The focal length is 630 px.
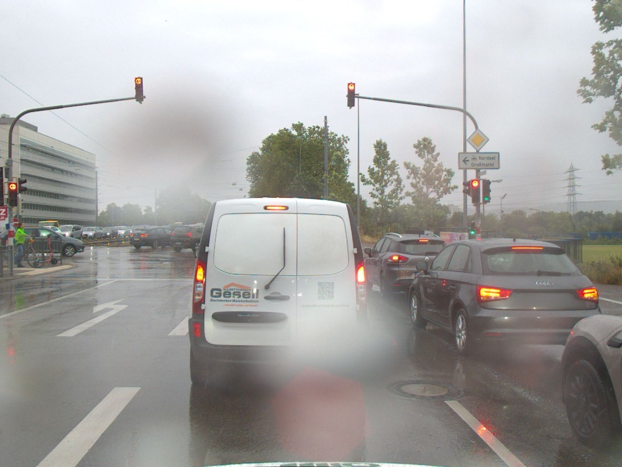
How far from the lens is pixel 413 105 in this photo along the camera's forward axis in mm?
23494

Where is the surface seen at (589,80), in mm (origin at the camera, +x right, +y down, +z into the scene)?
(7635, -4004, 17366)

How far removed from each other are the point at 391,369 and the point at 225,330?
5.09 ft

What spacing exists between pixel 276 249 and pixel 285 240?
12 cm

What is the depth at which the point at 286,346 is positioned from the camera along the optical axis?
5705mm

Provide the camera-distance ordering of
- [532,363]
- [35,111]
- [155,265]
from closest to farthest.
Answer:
[155,265], [532,363], [35,111]

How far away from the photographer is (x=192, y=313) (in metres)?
5.59

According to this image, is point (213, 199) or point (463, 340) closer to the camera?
point (213, 199)

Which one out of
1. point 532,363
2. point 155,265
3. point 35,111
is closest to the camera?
point 155,265

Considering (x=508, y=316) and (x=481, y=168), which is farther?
(x=481, y=168)

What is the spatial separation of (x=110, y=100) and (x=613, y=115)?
16454mm

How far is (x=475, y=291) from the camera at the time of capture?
7.50 metres

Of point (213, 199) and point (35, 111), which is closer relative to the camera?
point (213, 199)

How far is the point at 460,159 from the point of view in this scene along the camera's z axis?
23.2m

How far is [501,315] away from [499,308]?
9cm

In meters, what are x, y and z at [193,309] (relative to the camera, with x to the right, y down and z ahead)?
(-1.07, 0.66, 5.72)

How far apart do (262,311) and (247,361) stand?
1.45 feet

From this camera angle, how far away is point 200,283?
577 centimetres

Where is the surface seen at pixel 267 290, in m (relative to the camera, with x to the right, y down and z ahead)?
(-0.40, 0.49, 5.71)

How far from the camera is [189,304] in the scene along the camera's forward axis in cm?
580

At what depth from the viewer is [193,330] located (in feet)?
18.6

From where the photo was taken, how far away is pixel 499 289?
747 cm

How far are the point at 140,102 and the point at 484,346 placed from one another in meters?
18.0
